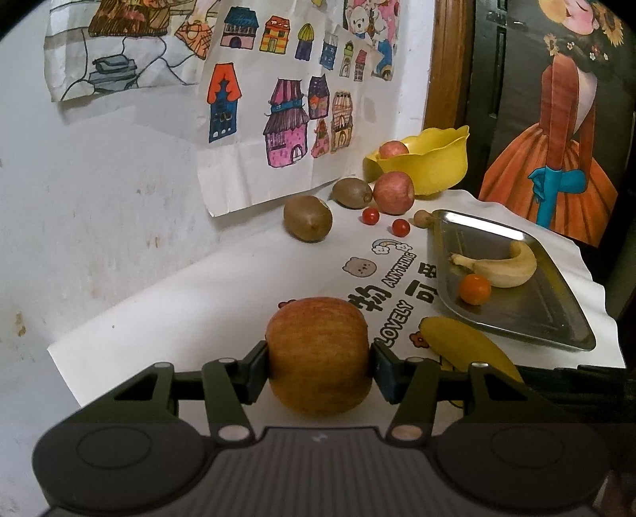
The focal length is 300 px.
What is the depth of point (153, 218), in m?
0.229
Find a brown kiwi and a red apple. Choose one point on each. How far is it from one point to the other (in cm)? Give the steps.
Brown kiwi: at (308, 218), depth ≈ 32.1 cm
Red apple: at (317, 338), depth ≈ 12.7 cm
Difference in the image plane ≈ 9.1 cm
Depth difference = 32.1 - 12.7 = 19.4 cm
Distance = √(difference in the image plane² + depth difference²) = √(9.1² + 19.4²) = 21.4 cm
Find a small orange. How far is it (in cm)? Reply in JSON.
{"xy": [476, 288], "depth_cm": 25.8}
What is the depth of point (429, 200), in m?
0.559
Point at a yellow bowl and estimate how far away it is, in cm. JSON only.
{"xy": [436, 162], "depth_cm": 46.0}
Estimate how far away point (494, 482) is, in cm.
3.8
